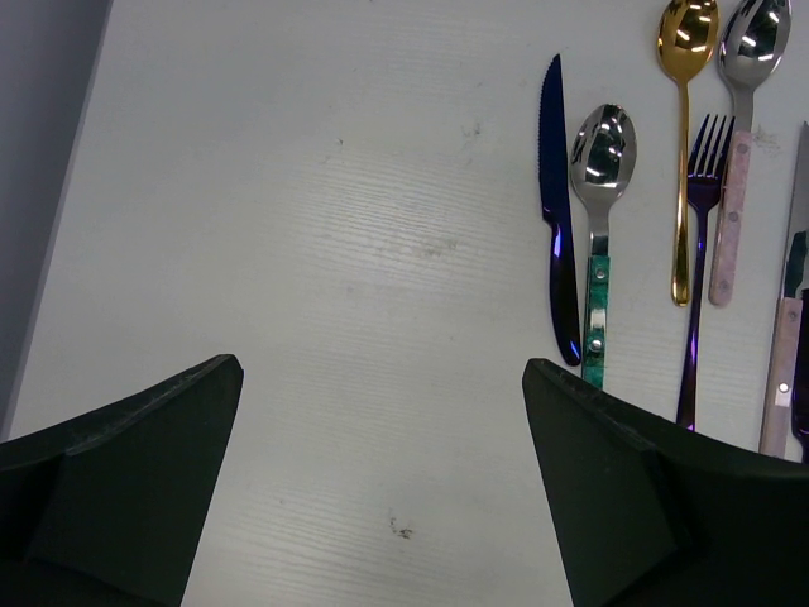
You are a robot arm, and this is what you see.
For someone standing behind the camera and looking the same way, is the teal-handled silver spoon at <604, 146> to their left or right?
Answer: Right.
For the gold spoon at <689, 24> to be deleted by the crop, which half of the frame should be trimmed off, left or right?
Answer: Right.
Pulling the teal-handled silver spoon at <604, 146> to centre it in the picture: is the trailing edge its left or right side?
Answer: Right.
